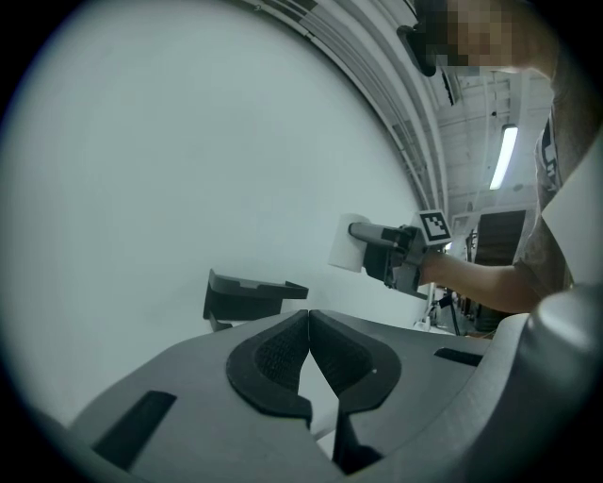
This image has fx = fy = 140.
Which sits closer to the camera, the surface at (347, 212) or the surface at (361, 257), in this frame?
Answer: The surface at (361, 257).
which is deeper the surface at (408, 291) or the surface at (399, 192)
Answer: The surface at (399, 192).
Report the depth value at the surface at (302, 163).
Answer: 39.1 cm.
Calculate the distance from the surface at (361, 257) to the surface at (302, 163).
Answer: 31.4 cm.
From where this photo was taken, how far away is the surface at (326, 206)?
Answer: 44.8 cm.
